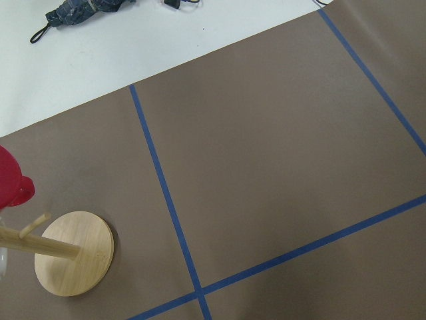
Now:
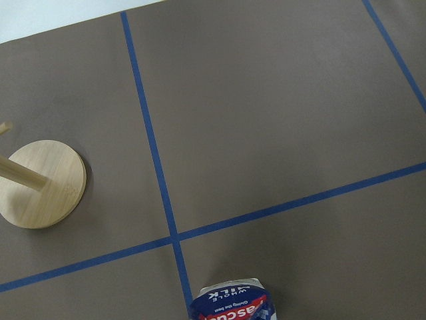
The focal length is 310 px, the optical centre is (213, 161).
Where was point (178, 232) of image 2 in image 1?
[202, 286]
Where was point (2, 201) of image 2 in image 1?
[41, 273]
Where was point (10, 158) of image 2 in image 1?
[44, 234]
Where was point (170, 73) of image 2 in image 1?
[178, 137]
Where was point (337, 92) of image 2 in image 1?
[333, 136]
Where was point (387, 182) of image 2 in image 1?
[391, 217]
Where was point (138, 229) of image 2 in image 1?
[165, 286]
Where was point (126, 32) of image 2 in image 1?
[136, 103]
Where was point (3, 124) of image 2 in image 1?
[43, 215]
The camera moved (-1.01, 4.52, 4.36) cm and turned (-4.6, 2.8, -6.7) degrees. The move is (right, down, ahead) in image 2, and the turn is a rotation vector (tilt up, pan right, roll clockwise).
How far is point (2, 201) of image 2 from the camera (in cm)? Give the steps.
Match in image 1: (41, 273)
Lens distortion: small
Corrected for the turn = (41, 273) rotated by (4.6, -2.8, 6.7) degrees = (14, 227)
Disparity in y = 227 − 201 = 26 px
Pixels from centre = 227 − 161 = 66 px
Depth = (focal length × move down − pixels from centre × move ahead) / disparity = (310 × 4.52 − 66 × 4.36) / 26 = (1401.2 − 287.76) / 26 = 1113.44 / 26 = 42.8 cm
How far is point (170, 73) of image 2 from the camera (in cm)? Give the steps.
Match in image 1: (178, 137)
Lens distortion: small
Corrected for the turn = (178, 137) rotated by (4.6, -2.8, 6.7) degrees = (167, 107)
Disparity in y = 107 − 73 = 34 px
Pixels from centre = 107 − 161 = -54 px
Depth = (focal length × move down − pixels from centre × move ahead) / disparity = (310 × 4.52 − (-54) × 4.36) / 34 = (1401.2 − (-235.44)) / 34 = 1636.64 / 34 = 48.1 cm
